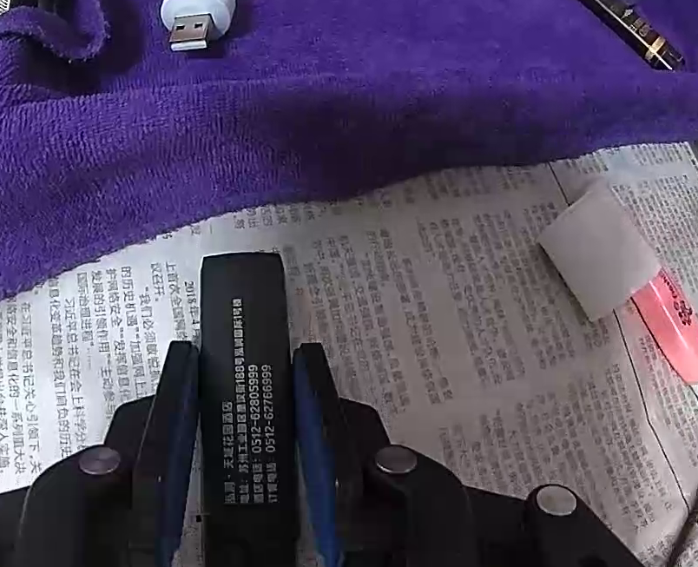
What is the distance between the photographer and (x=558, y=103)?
14.8cm

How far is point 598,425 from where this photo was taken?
0.144 m

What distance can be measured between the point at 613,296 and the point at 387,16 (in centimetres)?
12.8

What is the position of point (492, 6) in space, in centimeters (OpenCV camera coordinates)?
(6.8, -11.6, 20.4)

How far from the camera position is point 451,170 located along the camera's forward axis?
0.167 metres

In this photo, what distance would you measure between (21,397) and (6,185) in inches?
2.06

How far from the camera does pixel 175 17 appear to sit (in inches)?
5.72

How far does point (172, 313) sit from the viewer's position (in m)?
0.130

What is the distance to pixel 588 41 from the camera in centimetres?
21.3

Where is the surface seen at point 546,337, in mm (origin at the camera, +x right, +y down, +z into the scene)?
(60, 17, 152)

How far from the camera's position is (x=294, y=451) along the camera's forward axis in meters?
0.113

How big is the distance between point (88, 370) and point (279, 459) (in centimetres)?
5.1

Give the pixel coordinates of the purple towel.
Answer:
(339, 72)

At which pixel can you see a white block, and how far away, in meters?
(595,250), 0.143 meters

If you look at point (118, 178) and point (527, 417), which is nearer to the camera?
point (118, 178)

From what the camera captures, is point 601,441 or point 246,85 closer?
point 246,85

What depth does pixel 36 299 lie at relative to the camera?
12.1cm

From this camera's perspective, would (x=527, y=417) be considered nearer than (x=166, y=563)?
No

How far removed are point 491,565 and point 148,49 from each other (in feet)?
0.561
